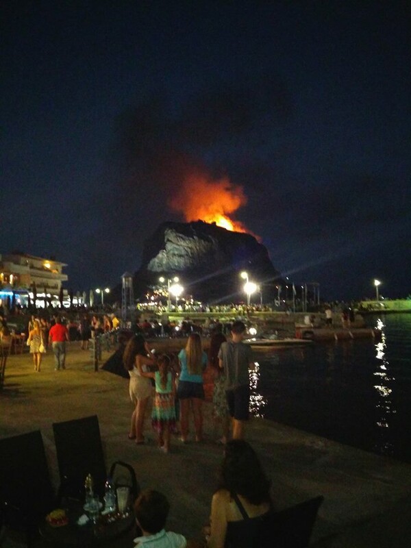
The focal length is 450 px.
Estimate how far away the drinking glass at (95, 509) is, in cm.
360.8
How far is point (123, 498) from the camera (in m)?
3.69
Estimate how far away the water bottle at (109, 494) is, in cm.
373.4
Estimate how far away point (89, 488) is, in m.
3.70
